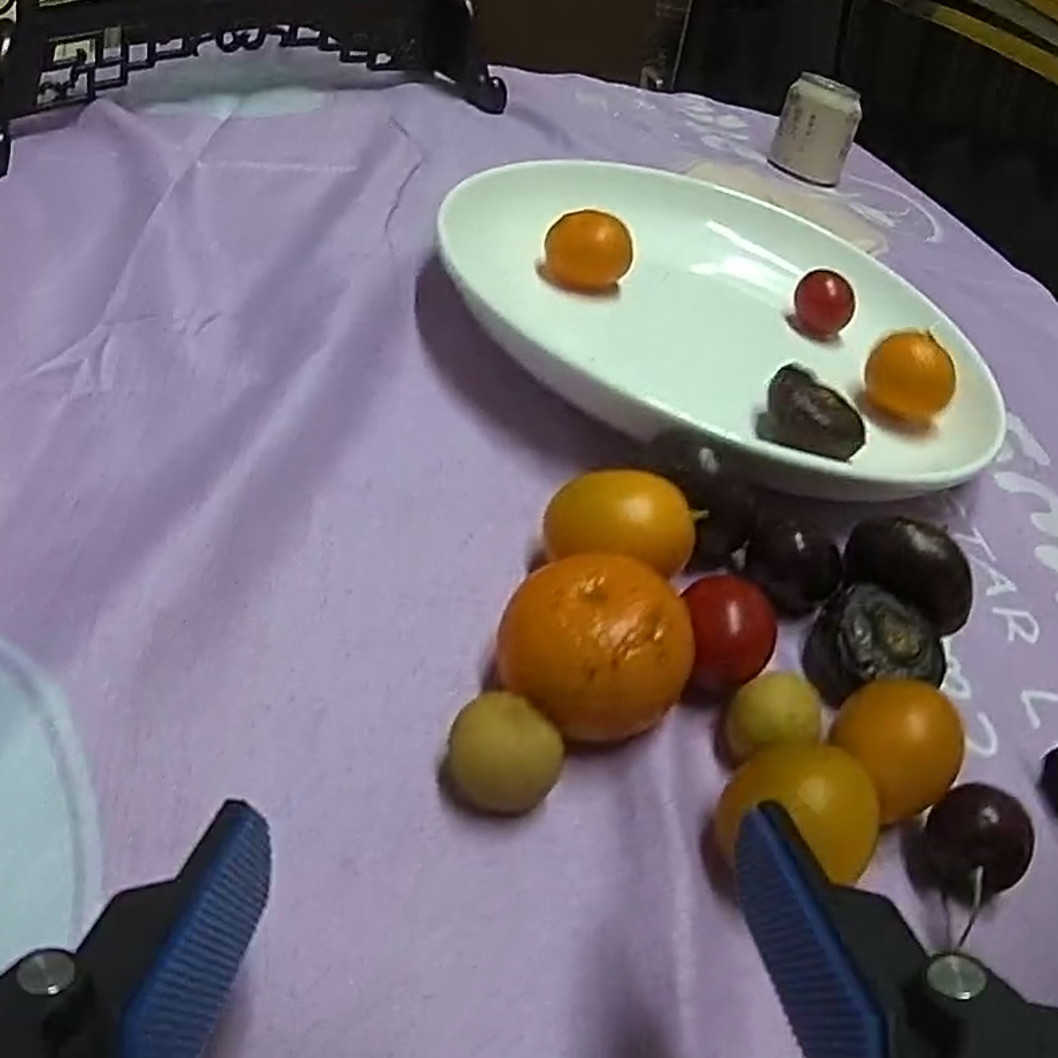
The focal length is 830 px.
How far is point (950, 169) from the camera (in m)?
1.203
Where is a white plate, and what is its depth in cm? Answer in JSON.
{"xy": [695, 336], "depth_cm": 33.1}
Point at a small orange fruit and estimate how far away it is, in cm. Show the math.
Position in the image: (591, 638)
Opposite edges: (523, 582), (672, 705)
Span in pixels = √((672 − 523)² + (705 − 582)²) = 193 px
Actual span ≈ 4.3 cm
Depth = focal length × actual span / span in pixels = 830 × 4.3 / 193 = 18.5 cm
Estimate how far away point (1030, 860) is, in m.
0.169
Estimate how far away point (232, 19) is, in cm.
46.0
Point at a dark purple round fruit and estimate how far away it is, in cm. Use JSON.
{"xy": [792, 560], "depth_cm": 22.4}
